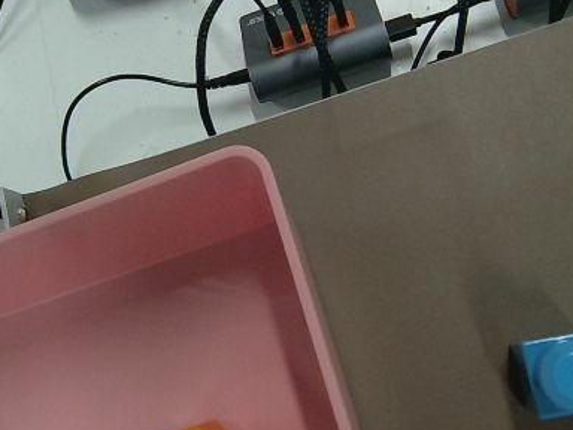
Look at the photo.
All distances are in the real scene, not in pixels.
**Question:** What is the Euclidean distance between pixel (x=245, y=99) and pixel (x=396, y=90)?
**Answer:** Just about 15.7cm.

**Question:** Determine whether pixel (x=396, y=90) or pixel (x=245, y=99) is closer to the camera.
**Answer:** I'd say pixel (x=396, y=90).

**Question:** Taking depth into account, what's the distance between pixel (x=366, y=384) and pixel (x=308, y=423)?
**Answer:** It comes to 3.4cm.

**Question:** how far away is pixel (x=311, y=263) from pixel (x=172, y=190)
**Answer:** My estimate is 10.2cm.

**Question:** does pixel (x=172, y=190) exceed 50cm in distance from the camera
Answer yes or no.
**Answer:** No

